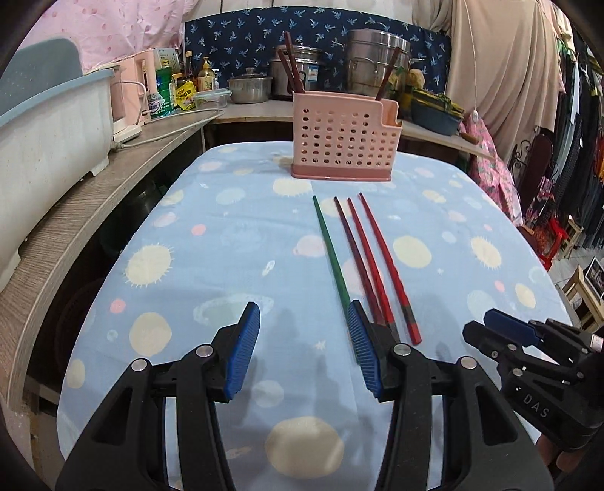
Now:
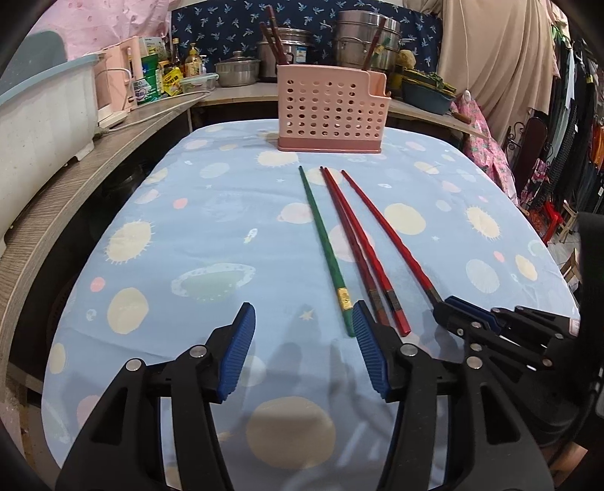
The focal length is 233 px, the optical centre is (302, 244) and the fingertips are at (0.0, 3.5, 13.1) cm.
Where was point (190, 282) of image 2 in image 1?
[212, 311]
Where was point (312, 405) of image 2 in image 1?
[324, 424]
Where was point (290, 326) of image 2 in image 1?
[305, 354]
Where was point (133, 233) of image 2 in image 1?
[152, 257]
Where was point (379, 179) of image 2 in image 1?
[388, 211]
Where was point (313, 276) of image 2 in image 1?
[326, 309]
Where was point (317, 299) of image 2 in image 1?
[330, 331]
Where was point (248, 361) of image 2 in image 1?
[266, 384]
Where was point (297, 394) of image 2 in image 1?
[311, 415]
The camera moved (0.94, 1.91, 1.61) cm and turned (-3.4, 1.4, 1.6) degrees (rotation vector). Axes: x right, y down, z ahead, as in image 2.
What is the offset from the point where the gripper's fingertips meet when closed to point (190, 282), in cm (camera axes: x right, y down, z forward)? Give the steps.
In image 1: (212, 311)
Lens distortion: too large to triangulate
Depth by eye ≈ 18.0 cm
Right of the camera ≈ -9.5 cm
Down from the camera ≈ 3.2 cm
From the fingertips = (right, down, depth) − fingertips = (-9.5, 3.2, 18.0) − (0.0, 3.5, 13.1) = (-9.5, -0.3, 4.9) cm
Would closing now pinch that exact spot? no
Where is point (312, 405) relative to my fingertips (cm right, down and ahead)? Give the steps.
In image 1: (324, 424)
Lens distortion: too large to triangulate
Depth by eye ≈ 12.1 cm
Right of the camera ≈ 0.6 cm
Down from the camera ≈ 10.1 cm
From the fingertips = (right, down, depth) − fingertips = (0.6, 10.1, 12.1) − (0.0, 3.5, 13.1) = (0.6, 6.6, -1.0) cm
Would closing now pinch that exact spot? no
